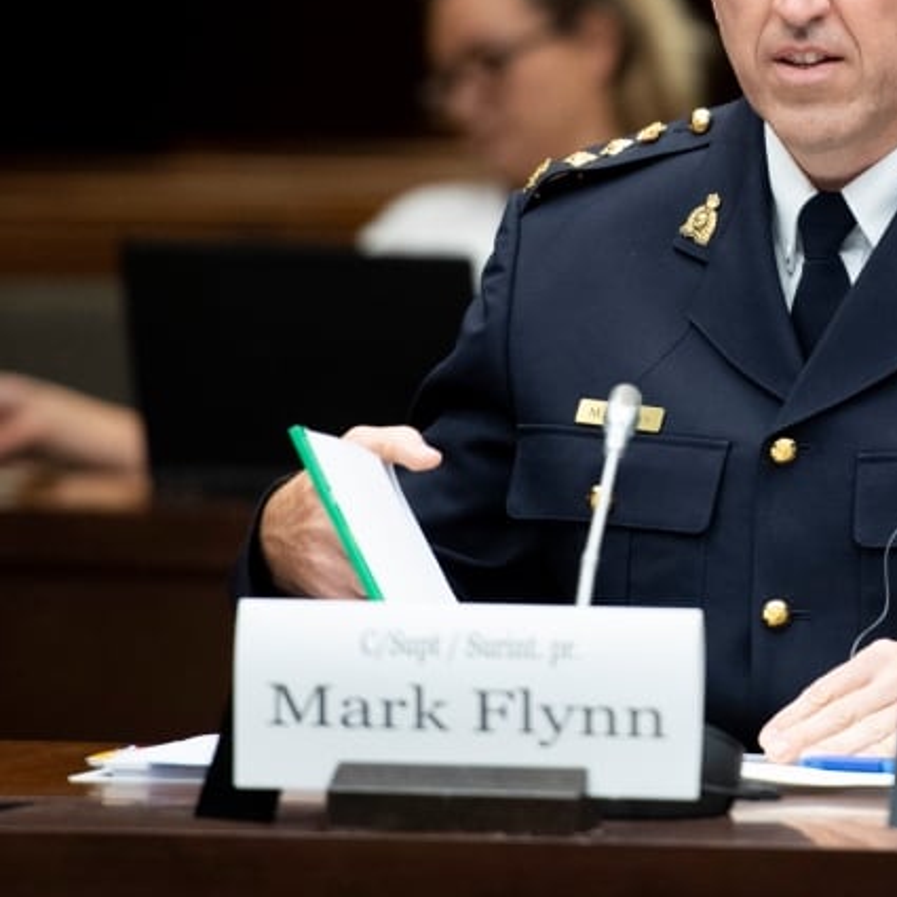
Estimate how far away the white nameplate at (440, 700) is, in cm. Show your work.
Edge pixels: (230, 694), (705, 706)
True size across the line of sight: about 27.7 cm
Apparent size = sqrt((705 - 230)^2 + (706 - 694)^2) = 475 px
Focal length: about 9460 px
Distance from the camera = focal length * true size / apparent size = 9460 * 27.7 / 475 = 551.7 cm
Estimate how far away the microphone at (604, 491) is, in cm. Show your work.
Edge pixels: (628, 383), (587, 608)
True size across the line of sight: about 13.7 cm
Apparent size = sqrt((628 - 587)^2 + (608 - 383)^2) = 229 px
Distance from the camera = focal length * true size / apparent size = 9460 * 13.7 / 229 = 565.9 cm
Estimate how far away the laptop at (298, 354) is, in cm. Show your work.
Edge pixels: (121, 296), (472, 296)
True size across the line of sight: about 27.7 cm
Apparent size = 472 - 121 = 351 px
Distance from the camera = focal length * true size / apparent size = 9460 * 27.7 / 351 = 746.6 cm
